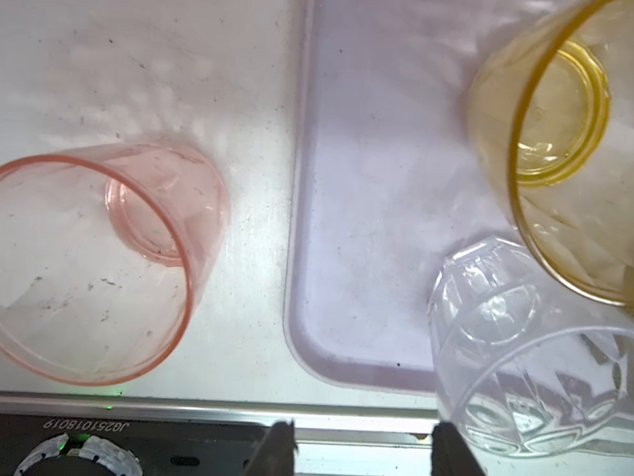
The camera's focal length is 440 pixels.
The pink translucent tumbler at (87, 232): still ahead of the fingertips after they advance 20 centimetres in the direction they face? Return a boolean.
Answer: false
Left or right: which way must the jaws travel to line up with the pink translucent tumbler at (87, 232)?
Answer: Should be left.
